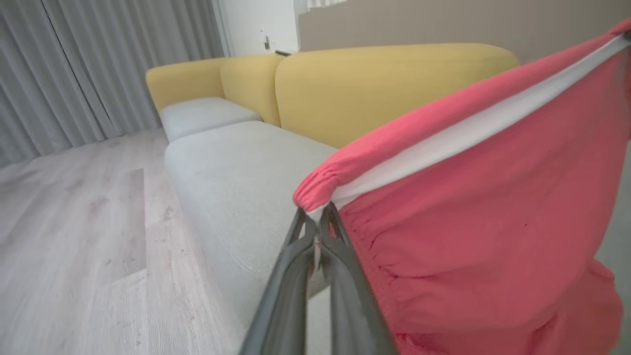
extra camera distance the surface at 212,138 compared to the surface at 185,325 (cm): 37
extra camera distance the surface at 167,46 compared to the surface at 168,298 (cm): 186
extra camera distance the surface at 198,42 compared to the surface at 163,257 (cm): 185
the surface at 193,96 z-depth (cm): 228
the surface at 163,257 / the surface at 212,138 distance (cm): 56
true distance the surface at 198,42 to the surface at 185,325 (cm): 319
